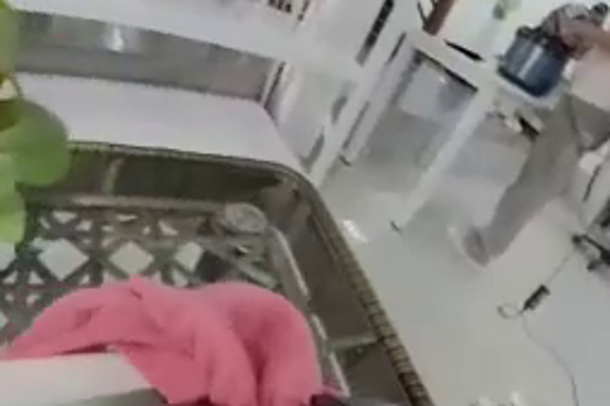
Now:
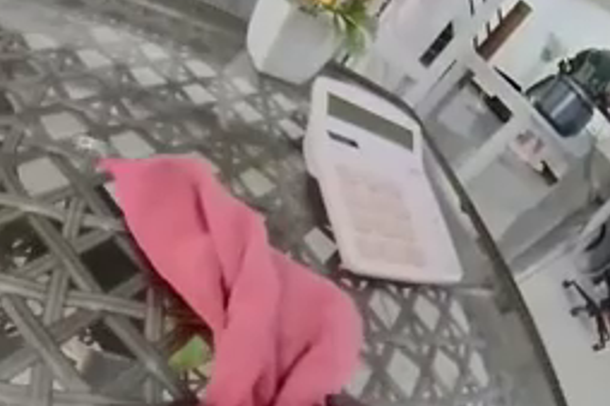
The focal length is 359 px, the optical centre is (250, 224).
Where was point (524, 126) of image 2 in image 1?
[492, 98]
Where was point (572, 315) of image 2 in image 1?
[590, 271]
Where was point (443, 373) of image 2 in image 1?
out of view
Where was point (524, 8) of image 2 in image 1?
out of view
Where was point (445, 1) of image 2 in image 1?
out of view
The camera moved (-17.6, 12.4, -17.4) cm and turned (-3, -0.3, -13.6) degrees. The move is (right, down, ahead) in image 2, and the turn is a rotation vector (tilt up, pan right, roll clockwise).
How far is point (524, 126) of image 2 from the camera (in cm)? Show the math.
Match in image 1: (492, 98)
Lens distortion: too large to triangulate
Depth ≈ 127.1 cm
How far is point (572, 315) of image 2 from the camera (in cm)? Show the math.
Match in image 1: (590, 271)
Lens distortion: too large to triangulate
Depth ≈ 222.3 cm
